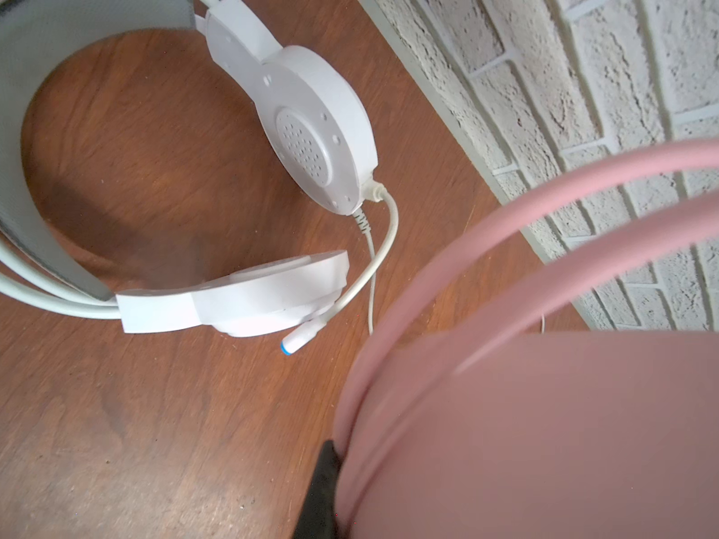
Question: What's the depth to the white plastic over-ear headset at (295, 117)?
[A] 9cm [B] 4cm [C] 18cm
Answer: C

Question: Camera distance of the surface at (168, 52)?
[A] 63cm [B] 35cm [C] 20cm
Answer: C

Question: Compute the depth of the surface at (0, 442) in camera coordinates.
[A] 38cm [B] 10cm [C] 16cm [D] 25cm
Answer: C

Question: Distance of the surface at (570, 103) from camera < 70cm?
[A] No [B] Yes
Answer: B

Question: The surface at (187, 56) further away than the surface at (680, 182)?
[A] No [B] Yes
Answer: A

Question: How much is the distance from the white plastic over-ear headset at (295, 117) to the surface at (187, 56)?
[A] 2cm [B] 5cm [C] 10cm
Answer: C

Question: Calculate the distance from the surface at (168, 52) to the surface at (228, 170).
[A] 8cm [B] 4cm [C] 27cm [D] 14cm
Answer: A

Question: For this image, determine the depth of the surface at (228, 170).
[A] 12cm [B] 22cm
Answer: B

